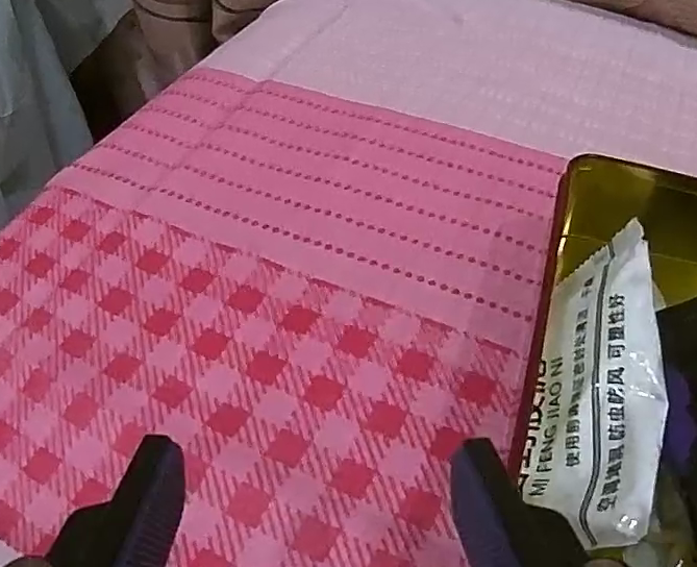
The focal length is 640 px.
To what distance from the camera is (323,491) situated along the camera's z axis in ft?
0.695

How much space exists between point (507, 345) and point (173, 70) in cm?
49.1

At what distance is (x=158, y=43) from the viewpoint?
0.586m

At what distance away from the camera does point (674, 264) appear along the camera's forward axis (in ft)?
0.887

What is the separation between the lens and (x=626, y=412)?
0.566 feet

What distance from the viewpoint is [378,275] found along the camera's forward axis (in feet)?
0.914

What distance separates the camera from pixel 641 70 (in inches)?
15.39

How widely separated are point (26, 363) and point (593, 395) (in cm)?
22.1

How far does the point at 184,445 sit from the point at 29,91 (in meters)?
0.619

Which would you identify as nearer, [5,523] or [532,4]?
[5,523]

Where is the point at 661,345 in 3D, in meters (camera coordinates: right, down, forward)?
(0.103, 0.021, 0.192)

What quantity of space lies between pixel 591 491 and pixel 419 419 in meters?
0.082

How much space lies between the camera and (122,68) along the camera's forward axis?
0.806 metres

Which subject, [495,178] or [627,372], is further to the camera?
[495,178]

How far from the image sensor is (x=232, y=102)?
1.228 feet

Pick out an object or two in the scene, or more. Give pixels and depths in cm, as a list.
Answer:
- gold tin tray (671,205): 25.3 cm
- white sachet (603,383): 18.2 cm

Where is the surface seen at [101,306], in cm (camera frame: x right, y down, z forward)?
(-10.9, 1.1, 26.8)

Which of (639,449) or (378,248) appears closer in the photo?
(639,449)
